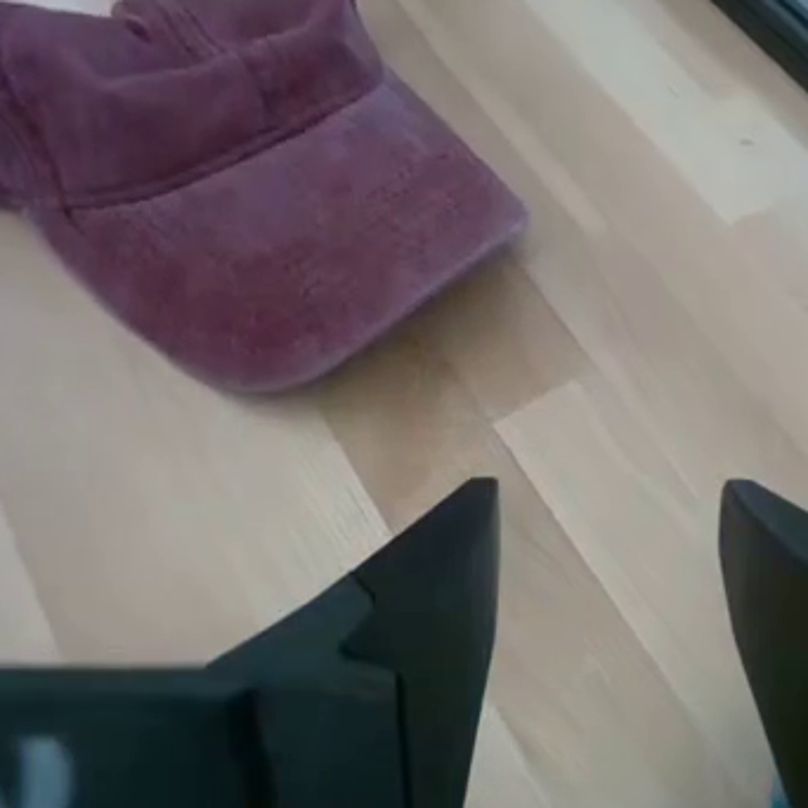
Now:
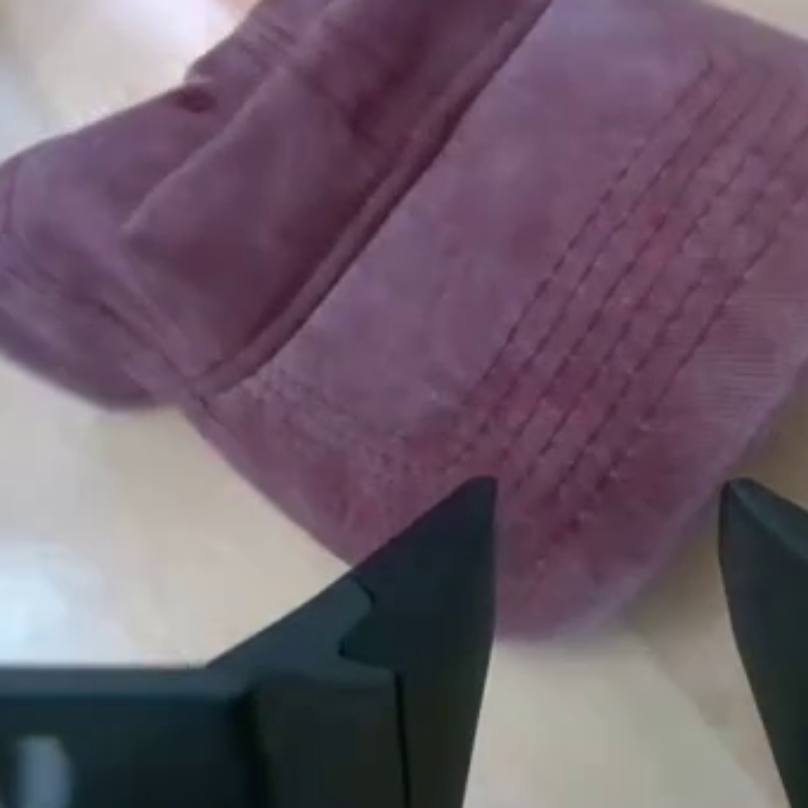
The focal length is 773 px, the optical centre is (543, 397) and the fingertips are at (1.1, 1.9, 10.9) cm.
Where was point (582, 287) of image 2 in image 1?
[359, 219]
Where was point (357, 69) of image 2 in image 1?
[277, 75]
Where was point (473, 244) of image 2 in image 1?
[308, 183]
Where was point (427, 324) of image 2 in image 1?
[271, 209]
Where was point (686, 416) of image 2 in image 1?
[389, 286]
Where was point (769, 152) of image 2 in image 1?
[455, 197]
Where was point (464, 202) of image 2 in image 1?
[308, 161]
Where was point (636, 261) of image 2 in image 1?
[387, 217]
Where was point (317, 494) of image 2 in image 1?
[144, 292]
